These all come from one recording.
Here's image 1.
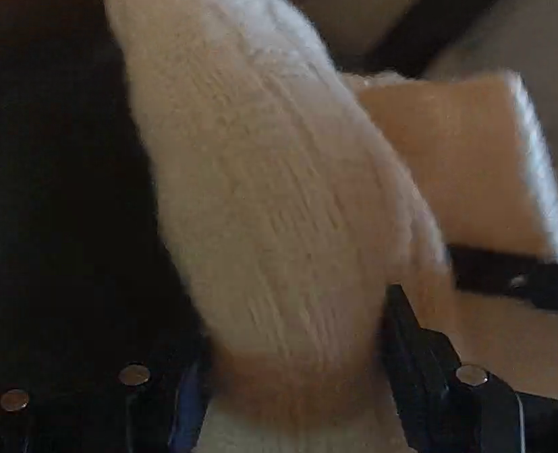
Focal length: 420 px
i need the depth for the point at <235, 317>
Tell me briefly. Looks like 96mm.
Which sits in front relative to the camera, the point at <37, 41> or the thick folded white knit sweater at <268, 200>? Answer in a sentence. The thick folded white knit sweater at <268, 200> is in front.
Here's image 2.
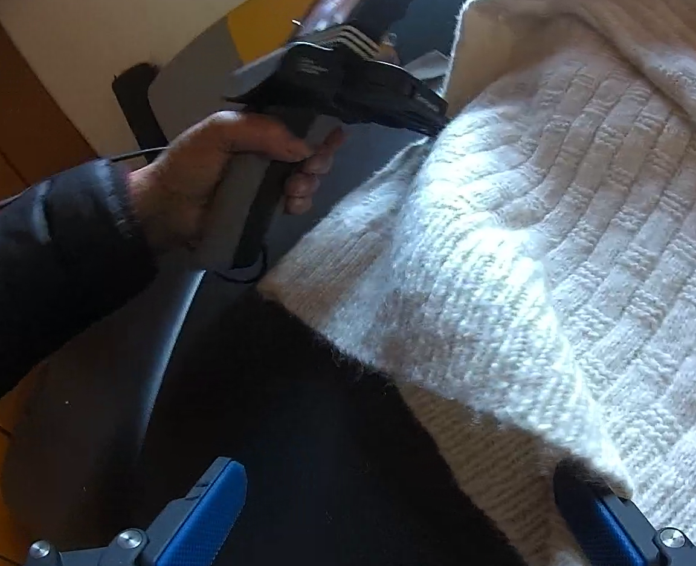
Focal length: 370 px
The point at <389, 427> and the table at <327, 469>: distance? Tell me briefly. Approximately 33mm.
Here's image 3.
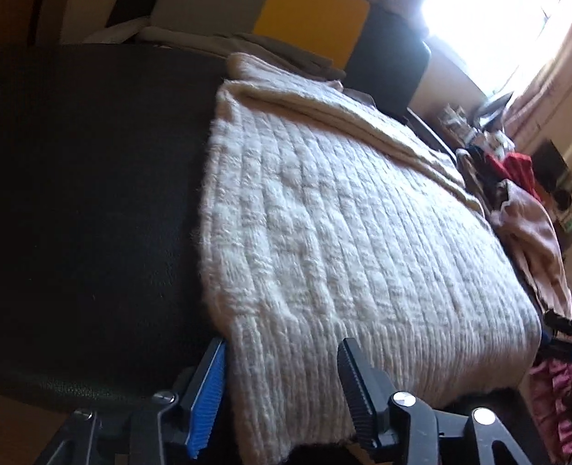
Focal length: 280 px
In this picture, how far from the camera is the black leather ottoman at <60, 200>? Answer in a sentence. I'd estimate 137mm.
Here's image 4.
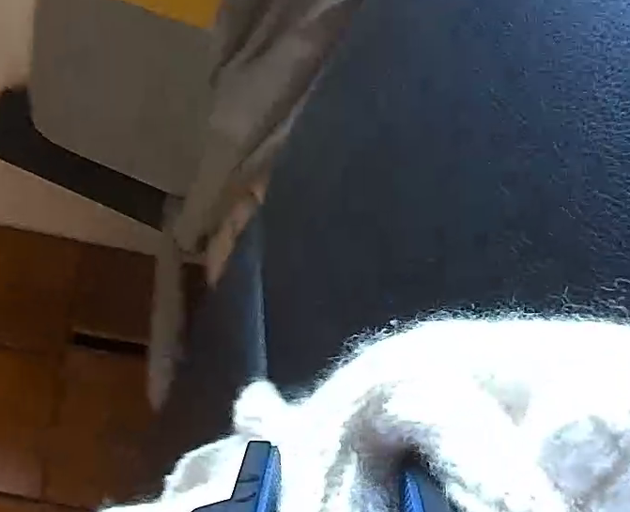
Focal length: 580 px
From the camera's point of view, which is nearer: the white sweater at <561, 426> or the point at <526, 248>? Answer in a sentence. The white sweater at <561, 426> is nearer the lens.
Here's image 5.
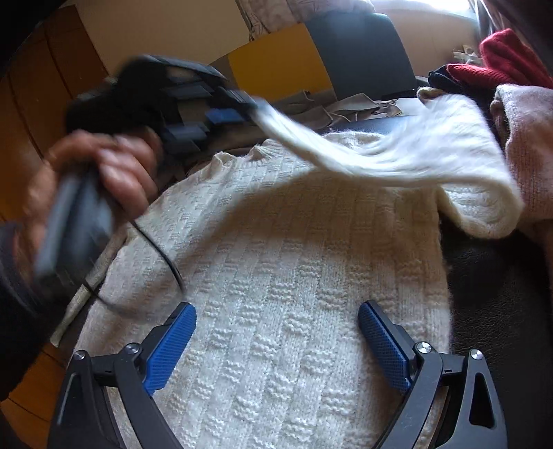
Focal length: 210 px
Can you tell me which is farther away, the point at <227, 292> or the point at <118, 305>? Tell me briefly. Looks like the point at <118, 305>.
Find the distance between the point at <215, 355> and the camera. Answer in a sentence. The point at <215, 355> sits about 127mm away.
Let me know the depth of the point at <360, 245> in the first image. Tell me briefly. Approximately 105mm.
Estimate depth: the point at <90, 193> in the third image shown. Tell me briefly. Approximately 150mm.
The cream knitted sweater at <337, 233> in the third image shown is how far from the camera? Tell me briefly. Looks like 203mm.
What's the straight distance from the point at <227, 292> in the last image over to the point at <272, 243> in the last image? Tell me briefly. Somewhere around 54mm.
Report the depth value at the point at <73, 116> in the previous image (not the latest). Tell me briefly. Approximately 1051mm.
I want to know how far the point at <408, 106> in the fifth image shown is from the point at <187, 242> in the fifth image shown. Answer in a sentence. I'd say 729mm.
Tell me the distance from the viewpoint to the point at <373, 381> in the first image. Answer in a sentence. It's roughly 102mm from the lens.
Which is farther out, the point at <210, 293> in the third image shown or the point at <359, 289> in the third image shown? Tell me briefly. The point at <359, 289> in the third image shown.
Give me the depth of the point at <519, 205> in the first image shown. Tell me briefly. Somewhere near 160mm.
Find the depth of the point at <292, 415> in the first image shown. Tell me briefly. 95mm from the camera.
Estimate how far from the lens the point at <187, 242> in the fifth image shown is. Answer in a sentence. That's 229mm.
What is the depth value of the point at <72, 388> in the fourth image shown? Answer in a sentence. Its depth is about 1287mm.
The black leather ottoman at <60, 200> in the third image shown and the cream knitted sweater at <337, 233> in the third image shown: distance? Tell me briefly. Looks like 191mm.
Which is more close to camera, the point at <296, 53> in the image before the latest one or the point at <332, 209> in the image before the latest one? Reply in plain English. the point at <332, 209> in the image before the latest one
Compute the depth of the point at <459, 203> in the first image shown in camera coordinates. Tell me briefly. Estimated at 164mm.
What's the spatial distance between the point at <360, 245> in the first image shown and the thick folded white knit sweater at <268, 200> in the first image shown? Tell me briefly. approx 28mm
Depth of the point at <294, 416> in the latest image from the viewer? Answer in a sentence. Its depth is about 81mm.
